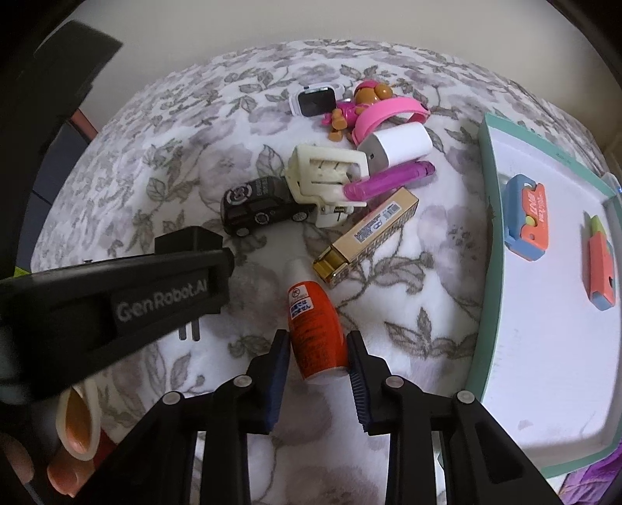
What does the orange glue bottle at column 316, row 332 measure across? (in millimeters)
24 mm.
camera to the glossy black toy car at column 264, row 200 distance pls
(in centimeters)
14.8 cm.
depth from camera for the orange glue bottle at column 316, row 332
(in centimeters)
10.7 cm.
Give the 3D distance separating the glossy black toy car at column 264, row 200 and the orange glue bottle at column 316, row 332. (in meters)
0.091 m.
